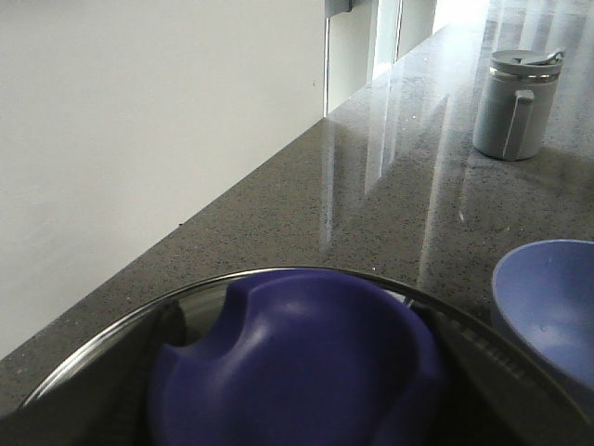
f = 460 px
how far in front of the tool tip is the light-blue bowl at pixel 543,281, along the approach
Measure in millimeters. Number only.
218
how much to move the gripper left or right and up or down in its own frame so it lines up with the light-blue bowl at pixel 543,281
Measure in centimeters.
19.6 to the right and 11.1 down
